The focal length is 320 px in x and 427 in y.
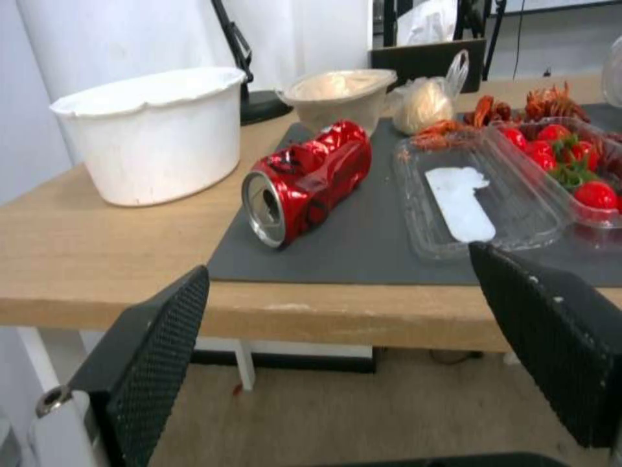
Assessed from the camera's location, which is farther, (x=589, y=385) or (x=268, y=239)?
(x=268, y=239)

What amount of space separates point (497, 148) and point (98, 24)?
94.9cm

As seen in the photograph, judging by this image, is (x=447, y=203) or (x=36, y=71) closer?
(x=447, y=203)

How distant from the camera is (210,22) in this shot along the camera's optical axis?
770 mm

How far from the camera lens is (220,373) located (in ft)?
3.925

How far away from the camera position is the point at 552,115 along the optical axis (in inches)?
15.68

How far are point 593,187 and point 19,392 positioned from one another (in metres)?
1.178

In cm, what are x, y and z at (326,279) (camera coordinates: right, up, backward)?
(1.2, -2.6, -25.0)

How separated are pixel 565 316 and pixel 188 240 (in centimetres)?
31.1

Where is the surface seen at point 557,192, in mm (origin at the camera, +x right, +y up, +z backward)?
(195, 26, -247)

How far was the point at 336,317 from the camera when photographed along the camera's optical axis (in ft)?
0.745

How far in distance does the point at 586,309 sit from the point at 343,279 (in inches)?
7.06

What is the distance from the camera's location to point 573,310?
73 millimetres

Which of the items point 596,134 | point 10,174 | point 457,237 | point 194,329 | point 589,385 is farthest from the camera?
point 10,174

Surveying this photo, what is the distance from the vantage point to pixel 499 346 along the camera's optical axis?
0.691 feet

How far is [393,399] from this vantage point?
41.28 inches

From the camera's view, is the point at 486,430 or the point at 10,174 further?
the point at 486,430

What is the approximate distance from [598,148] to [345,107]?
268mm

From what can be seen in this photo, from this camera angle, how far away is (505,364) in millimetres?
1110

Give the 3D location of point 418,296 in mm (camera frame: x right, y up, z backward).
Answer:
(77, -32, -226)

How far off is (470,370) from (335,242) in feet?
3.426

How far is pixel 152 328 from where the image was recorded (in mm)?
82

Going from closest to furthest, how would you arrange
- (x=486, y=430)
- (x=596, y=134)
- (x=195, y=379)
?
(x=596, y=134) → (x=486, y=430) → (x=195, y=379)
